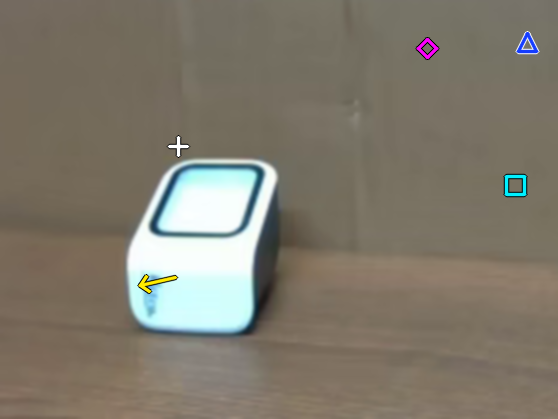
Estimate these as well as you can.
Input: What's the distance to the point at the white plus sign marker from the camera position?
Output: ~68.8 cm
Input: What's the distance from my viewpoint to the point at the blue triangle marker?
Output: ~55.7 cm
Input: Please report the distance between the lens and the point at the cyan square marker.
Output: ~59.4 cm
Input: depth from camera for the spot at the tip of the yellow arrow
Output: ~53.6 cm
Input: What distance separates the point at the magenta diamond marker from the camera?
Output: ~58.4 cm
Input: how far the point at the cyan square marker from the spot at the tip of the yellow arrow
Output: ~29.3 cm
